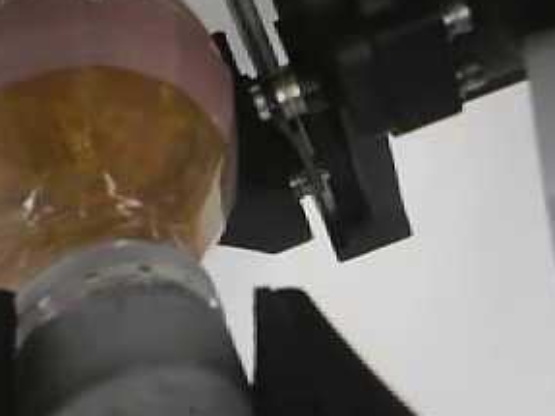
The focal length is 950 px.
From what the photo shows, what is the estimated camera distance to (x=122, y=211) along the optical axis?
134 millimetres

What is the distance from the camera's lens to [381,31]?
0.14 m

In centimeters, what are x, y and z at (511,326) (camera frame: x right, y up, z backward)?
(11.3, -5.7, -48.9)

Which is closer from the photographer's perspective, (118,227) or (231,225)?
(118,227)

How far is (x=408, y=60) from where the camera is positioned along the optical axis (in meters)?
0.15

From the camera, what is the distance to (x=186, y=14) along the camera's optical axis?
0.16m

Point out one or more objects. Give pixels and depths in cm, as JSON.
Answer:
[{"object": "white cap", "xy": [128, 415], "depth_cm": 10.9}]

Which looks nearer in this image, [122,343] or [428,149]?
[122,343]

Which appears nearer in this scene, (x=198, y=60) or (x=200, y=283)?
(x=200, y=283)

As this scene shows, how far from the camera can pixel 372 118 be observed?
15.6 centimetres

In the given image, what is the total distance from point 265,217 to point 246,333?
23.3 cm

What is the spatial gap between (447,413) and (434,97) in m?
0.38

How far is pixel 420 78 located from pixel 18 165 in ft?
0.21

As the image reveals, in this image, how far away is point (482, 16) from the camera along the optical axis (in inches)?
5.84

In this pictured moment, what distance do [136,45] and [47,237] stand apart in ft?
0.11

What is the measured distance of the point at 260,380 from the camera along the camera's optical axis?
0.376 ft

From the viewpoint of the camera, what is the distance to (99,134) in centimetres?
13.6

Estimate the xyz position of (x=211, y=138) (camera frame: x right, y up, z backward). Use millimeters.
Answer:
(-10, 11, -152)
